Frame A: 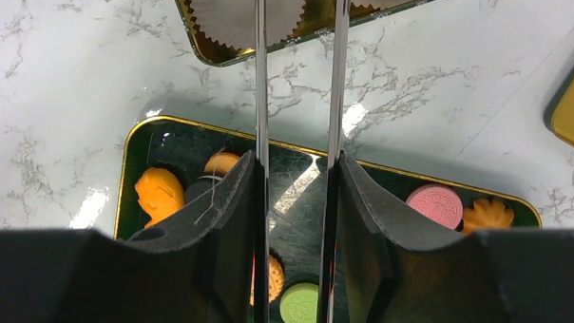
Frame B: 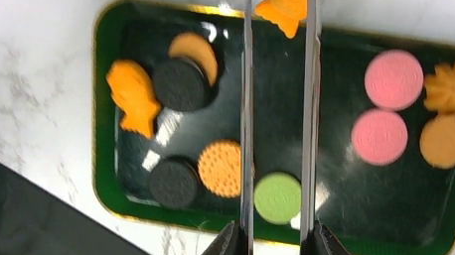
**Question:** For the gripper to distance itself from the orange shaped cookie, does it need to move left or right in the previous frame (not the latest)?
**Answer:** left

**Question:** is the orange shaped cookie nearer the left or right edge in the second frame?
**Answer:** left

